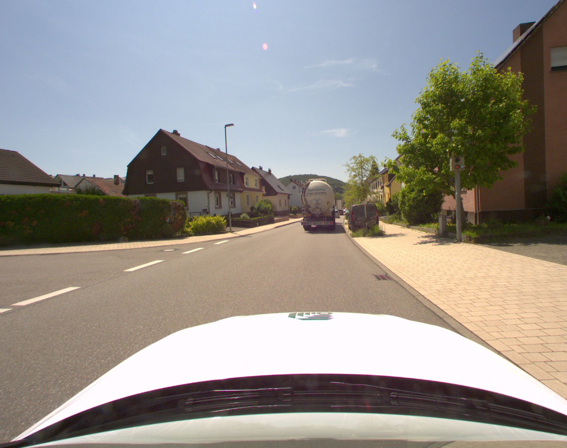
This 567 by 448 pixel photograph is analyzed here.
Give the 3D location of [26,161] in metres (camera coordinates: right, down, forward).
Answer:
(-27.38, -6.66, 31.25)

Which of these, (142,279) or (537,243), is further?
(537,243)

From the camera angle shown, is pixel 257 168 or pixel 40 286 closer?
pixel 40 286

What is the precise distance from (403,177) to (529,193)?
7095 millimetres

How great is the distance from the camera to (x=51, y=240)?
1392 cm

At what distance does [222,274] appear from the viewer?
701cm

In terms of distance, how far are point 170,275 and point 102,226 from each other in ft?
32.7

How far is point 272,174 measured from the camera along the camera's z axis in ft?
207

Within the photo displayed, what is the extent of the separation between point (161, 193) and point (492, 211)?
1091 inches

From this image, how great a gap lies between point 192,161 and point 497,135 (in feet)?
80.6

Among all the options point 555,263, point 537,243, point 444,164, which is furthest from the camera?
point 444,164

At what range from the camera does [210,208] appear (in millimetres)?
27900

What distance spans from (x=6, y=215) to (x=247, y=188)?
82.5 ft

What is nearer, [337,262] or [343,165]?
[337,262]

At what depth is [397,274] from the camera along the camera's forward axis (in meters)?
6.11

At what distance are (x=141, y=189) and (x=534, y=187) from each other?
31.5 meters

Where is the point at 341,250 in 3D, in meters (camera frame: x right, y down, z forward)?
(2.27, 1.01, 10.41)

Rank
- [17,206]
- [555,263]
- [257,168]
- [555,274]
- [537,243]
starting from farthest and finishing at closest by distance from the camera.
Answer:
[257,168] → [17,206] → [537,243] → [555,263] → [555,274]

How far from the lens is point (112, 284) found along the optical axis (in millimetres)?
6481

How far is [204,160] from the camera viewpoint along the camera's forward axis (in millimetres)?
28282

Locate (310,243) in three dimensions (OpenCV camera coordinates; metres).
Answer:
(1.37, 0.91, 13.08)

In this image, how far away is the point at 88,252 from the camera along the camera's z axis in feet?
39.6

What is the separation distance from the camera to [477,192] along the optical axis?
13.2 meters
